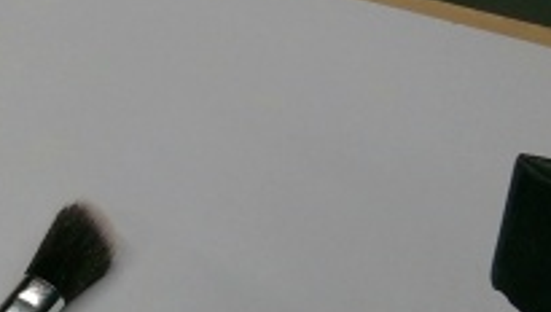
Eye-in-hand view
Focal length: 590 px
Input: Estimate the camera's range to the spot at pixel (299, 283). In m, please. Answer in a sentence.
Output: The camera sees the spot at pixel (299, 283) at a depth of 0.203 m.
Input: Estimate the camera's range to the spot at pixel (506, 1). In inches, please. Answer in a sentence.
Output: The estimated depth of the spot at pixel (506, 1) from the camera is 64.1 in.
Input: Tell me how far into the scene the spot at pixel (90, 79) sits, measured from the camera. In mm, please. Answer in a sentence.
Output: Measured from the camera, the spot at pixel (90, 79) is 285 mm away.
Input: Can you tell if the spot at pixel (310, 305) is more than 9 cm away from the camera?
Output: Yes
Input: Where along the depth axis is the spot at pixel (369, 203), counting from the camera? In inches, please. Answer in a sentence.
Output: Relative to the camera, the spot at pixel (369, 203) sits at a depth of 9.7 in.
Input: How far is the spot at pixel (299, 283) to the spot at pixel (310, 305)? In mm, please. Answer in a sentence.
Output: The real-world distance between the spot at pixel (299, 283) and the spot at pixel (310, 305) is approximately 9 mm.
